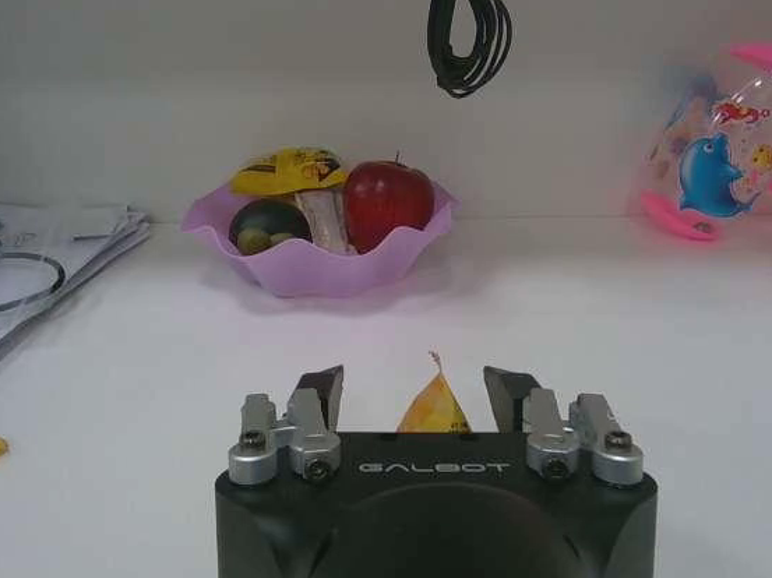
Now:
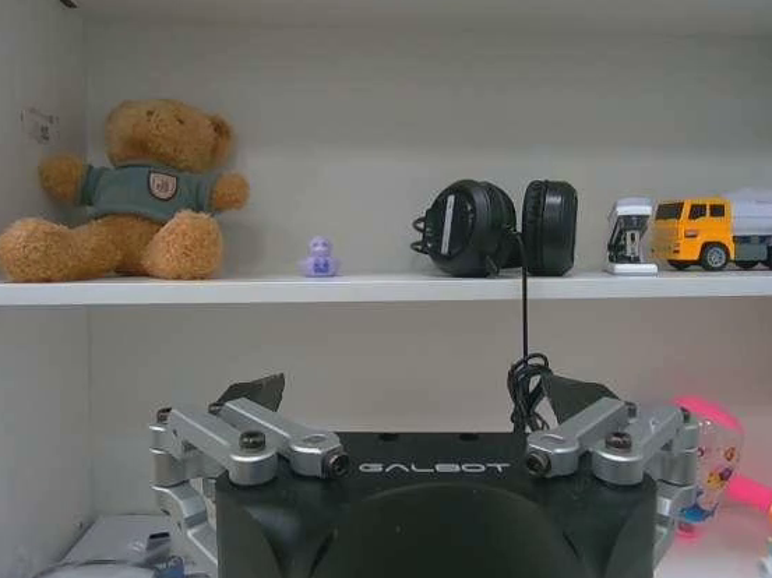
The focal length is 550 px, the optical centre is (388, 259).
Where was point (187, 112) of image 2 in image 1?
out of view
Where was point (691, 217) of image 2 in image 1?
out of view
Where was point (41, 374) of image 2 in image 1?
out of view
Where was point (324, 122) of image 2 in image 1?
out of view
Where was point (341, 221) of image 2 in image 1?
out of view
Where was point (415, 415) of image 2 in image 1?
[340, 74]
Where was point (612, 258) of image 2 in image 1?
out of view
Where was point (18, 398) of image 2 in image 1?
out of view
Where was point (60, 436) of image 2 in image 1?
out of view
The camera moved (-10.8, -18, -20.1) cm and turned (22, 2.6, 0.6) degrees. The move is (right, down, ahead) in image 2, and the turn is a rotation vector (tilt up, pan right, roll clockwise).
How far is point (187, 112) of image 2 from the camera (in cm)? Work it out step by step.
In image 1: out of view, so can't triangulate
Depth by eye ≈ 64.1 cm
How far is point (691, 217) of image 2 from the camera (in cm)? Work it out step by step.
In image 1: out of view, so can't triangulate
Depth by eye ≈ 63.4 cm
